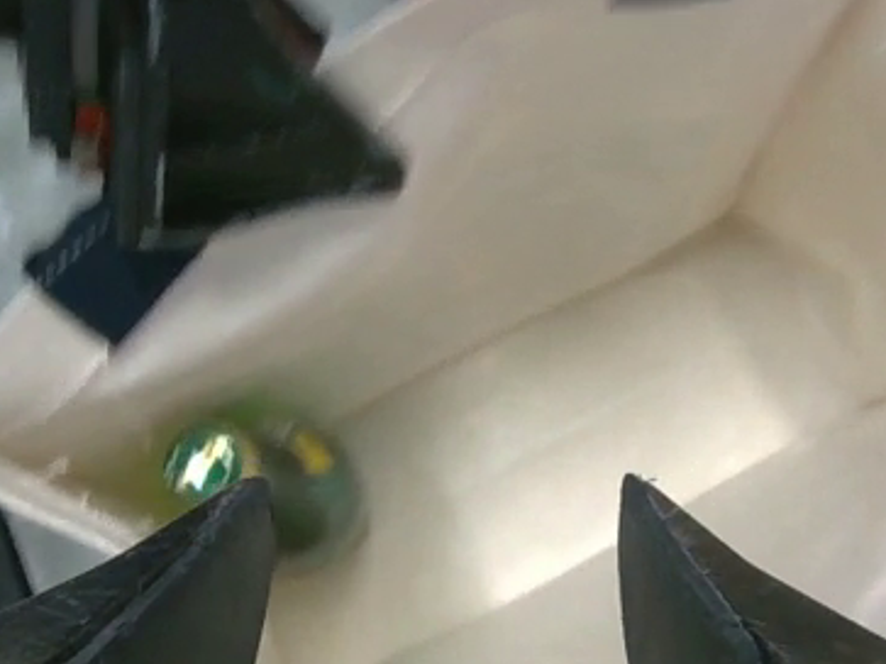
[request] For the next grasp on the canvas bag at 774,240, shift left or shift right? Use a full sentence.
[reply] In the photo, the canvas bag at 774,240 is found to the right of the gripper.
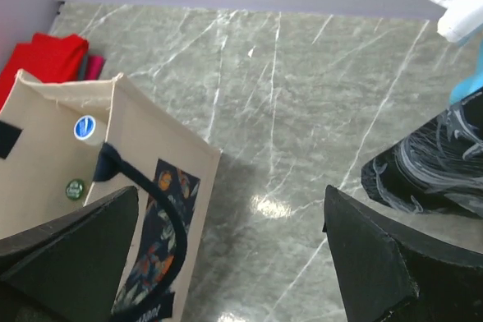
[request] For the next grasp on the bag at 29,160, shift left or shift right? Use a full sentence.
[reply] In the photo, the bag at 29,160 is found to the left of the gripper.
